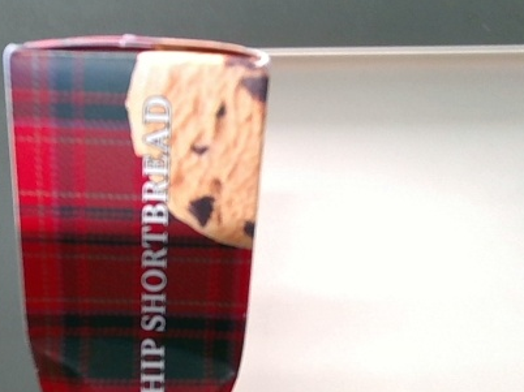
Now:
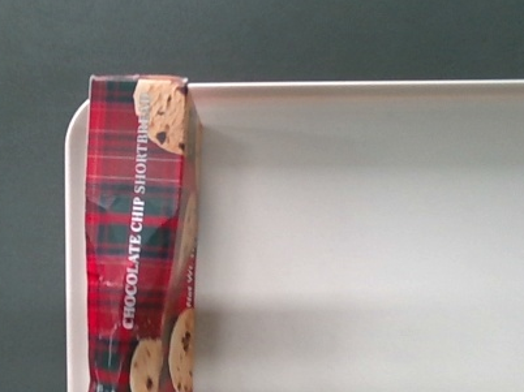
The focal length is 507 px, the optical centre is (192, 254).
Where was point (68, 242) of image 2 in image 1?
hidden
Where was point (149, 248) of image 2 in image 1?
moved
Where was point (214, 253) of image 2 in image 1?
hidden
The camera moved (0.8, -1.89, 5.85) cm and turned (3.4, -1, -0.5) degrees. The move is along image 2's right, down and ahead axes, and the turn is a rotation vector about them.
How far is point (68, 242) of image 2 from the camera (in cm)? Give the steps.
In image 1: hidden, so can't triangulate
Depth ≈ 28.3 cm
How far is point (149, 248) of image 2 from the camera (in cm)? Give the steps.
In image 1: it moved, so can't triangulate
Depth ≈ 19.8 cm
